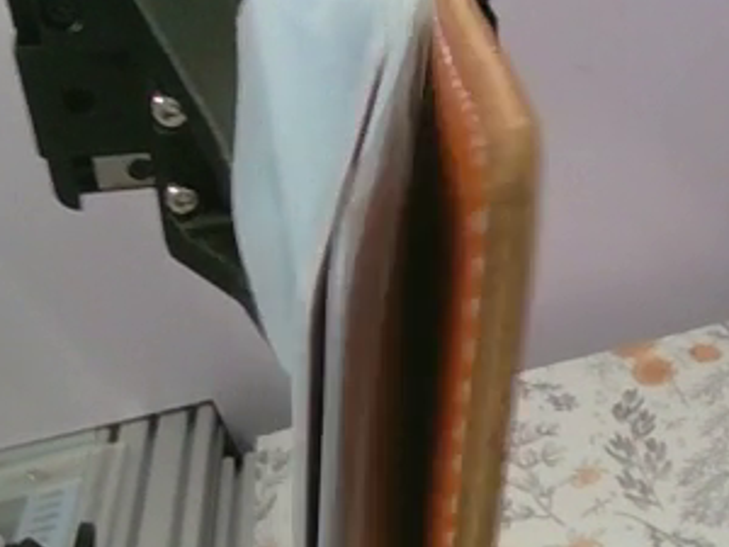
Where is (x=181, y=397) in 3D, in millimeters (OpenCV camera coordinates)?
(-133, 93, 792)

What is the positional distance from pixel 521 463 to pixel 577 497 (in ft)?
0.168

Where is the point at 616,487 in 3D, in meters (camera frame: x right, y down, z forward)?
(0.153, 0.130, 0.615)

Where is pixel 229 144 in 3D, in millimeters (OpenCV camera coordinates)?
(-23, -22, 187)

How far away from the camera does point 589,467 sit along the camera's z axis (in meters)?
0.634

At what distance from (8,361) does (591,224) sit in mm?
421

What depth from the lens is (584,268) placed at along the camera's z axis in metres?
0.734

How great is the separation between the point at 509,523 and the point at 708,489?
0.121m

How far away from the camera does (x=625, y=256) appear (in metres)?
0.730

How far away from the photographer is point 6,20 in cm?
64.1

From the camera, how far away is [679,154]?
0.691 meters

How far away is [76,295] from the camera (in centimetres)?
74.3

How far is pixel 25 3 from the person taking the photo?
0.699ft

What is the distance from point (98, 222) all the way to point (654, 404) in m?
0.384

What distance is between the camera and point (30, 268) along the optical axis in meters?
0.729

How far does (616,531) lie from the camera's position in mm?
586
